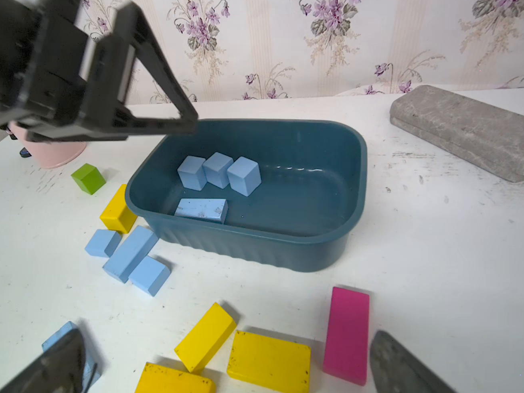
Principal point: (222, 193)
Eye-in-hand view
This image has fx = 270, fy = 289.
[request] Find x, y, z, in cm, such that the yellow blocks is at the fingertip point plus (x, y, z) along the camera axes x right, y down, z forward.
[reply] (2.9, 7.0, 10.9)
